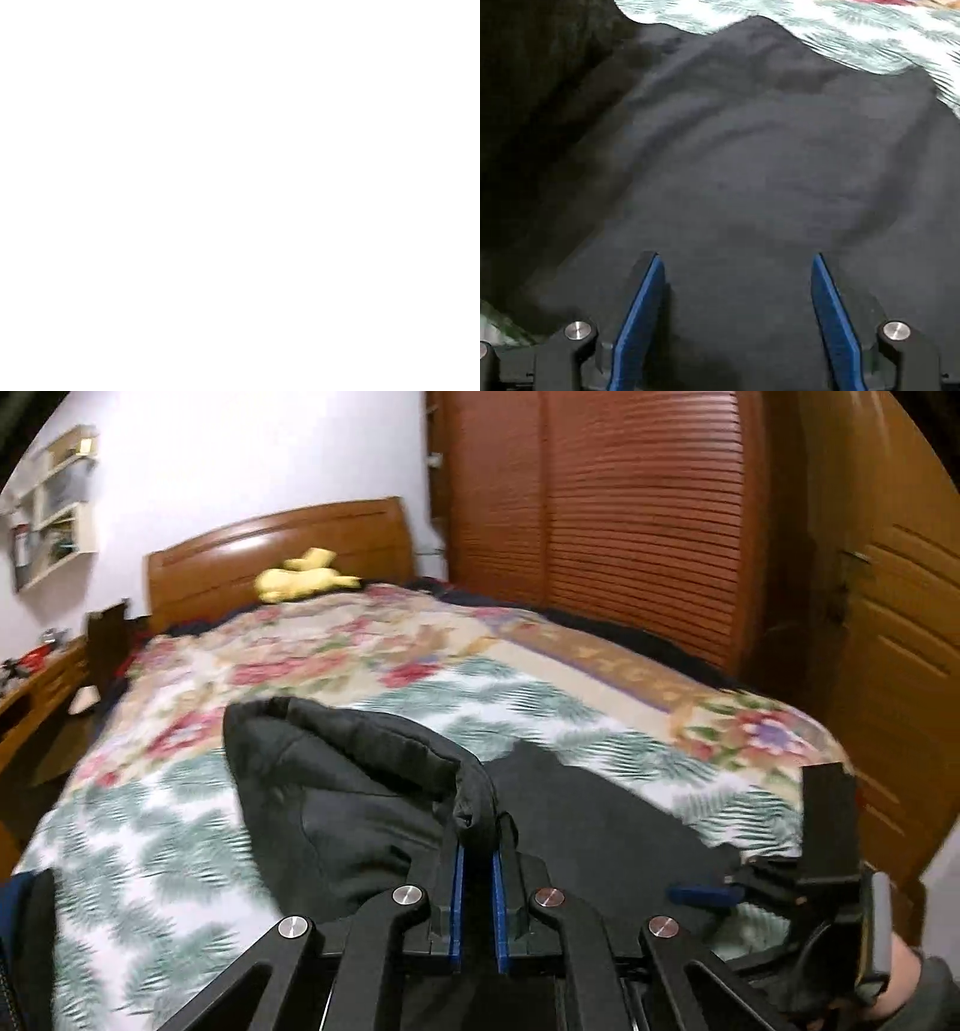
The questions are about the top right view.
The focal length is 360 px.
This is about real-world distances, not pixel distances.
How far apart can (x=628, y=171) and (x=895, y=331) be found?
13.5cm

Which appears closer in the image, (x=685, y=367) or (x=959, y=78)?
(x=685, y=367)

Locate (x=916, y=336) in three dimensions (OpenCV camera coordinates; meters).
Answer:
(0.045, 0.033, 0.071)

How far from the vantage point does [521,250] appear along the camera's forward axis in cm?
14.9

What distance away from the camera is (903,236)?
0.143 m

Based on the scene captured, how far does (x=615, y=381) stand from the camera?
67mm

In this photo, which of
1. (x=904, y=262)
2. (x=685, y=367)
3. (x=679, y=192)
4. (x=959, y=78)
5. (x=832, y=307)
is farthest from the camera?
(x=959, y=78)

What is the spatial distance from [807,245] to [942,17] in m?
0.521

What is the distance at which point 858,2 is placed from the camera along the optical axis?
514 millimetres

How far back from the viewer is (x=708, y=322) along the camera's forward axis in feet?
0.391

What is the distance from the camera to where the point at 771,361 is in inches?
4.30

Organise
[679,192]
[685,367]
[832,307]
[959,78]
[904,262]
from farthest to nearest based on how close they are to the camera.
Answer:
[959,78]
[679,192]
[904,262]
[685,367]
[832,307]

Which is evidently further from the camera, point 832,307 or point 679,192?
point 679,192

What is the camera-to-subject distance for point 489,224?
0.153m

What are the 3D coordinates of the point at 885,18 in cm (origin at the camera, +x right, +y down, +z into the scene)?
(24.2, -25.7, 44.8)

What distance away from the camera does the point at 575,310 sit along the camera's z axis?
0.131 m

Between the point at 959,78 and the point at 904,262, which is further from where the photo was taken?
the point at 959,78

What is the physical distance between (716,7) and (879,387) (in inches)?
22.37

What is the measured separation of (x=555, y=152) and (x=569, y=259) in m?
0.061

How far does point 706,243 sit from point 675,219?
0.71 inches

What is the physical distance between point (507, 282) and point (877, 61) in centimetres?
38.7

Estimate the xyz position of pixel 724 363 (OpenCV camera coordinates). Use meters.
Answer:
(0.001, 0.055, 0.111)

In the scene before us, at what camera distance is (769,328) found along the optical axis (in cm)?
11.7
